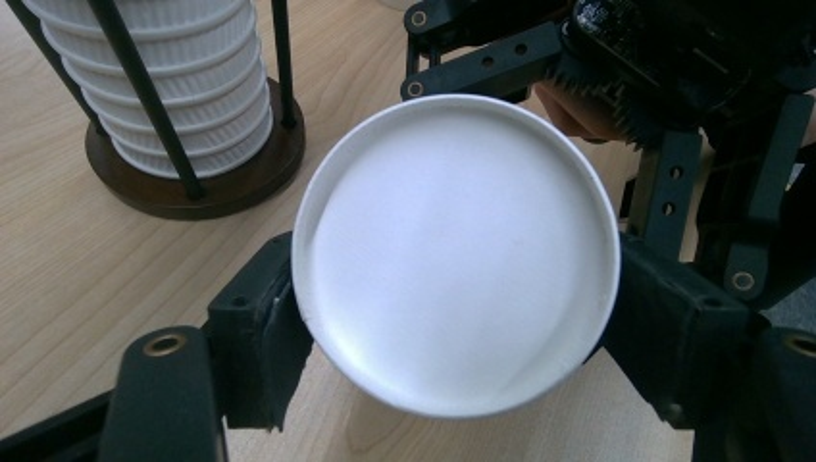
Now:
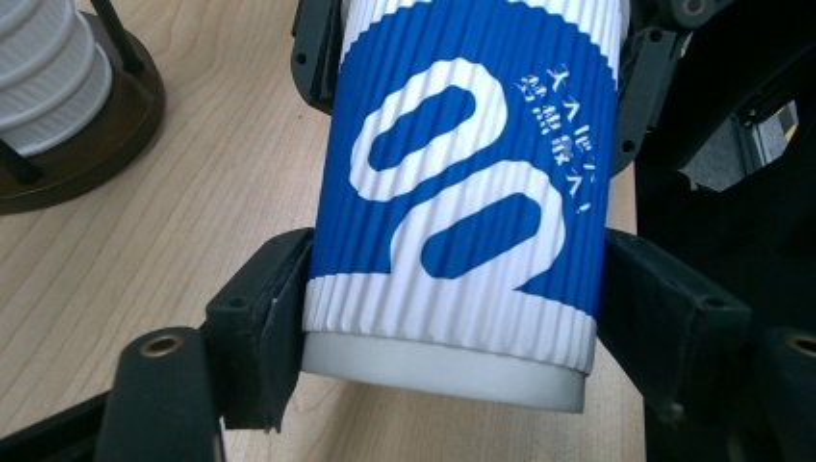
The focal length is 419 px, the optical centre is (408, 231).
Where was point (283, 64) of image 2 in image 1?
hidden
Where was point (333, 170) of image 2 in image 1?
moved
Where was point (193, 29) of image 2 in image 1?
[337, 99]
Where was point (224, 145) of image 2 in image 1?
hidden
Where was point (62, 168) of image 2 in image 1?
[219, 193]
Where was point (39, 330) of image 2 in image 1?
[169, 317]
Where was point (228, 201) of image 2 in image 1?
hidden
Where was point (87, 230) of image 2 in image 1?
[222, 245]
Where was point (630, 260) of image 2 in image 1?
on the gripper
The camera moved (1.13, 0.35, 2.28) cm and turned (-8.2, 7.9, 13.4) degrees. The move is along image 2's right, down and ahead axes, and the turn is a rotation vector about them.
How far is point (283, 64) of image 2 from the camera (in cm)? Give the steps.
Match in image 1: hidden, so can't triangulate
Estimated depth ~ 21.8 cm
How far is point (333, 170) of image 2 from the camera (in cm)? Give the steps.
Match in image 1: it moved, so can't triangulate
Estimated depth ~ 7.5 cm
